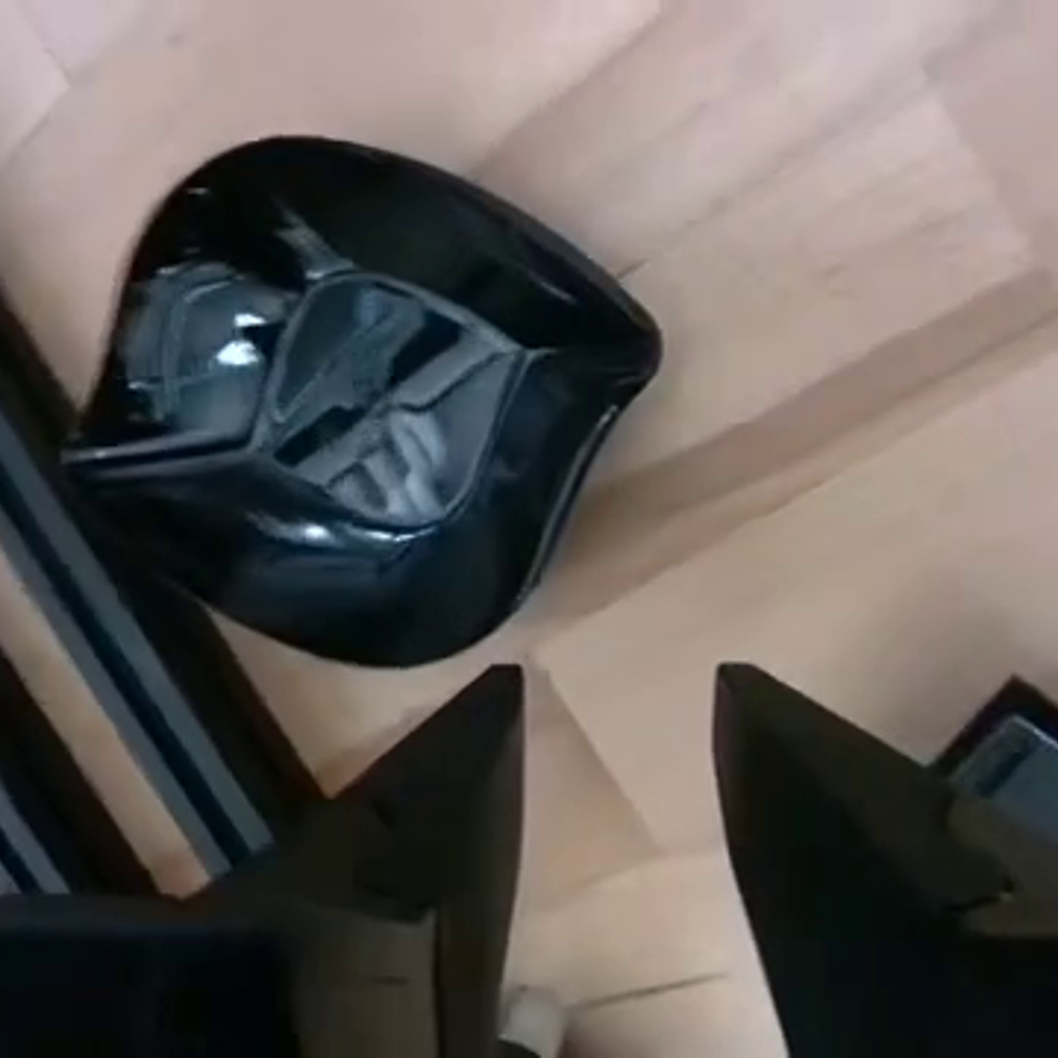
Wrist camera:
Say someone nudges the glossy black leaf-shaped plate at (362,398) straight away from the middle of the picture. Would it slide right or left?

left

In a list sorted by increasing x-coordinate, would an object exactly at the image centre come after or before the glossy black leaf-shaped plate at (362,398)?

after

